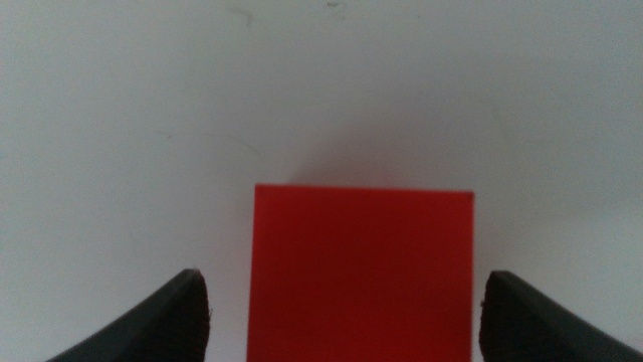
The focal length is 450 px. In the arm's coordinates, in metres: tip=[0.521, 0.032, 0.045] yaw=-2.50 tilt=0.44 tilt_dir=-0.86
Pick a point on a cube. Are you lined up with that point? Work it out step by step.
Cube: at (363, 272)
Where the gripper would land: (347, 301)
Error right in the picture: about 0.003 m
Error up in the picture: about 0.009 m
Picture right, in the arm's axes = (cos(yaw), sin(yaw)) = (cos(-2.50), sin(-2.50)) = (-0.801, -0.598)
Picture up, in the arm's axes = (-sin(yaw), cos(yaw)) = (0.598, -0.801)
Move = error right * picture right + error up * picture up = 0.003 * (-0.801, -0.598) + 0.009 * (0.598, -0.801) = (0.003, -0.009) m
Target = tip + move = (0.521, 0.032) + (0.003, -0.009) = (0.524, 0.023) m
Length of the move = sqrt(0.003^2 + (-0.009)^2) = 0.009 m
Lined up (within 0.02 m)? 0.009 < 0.02, so yes
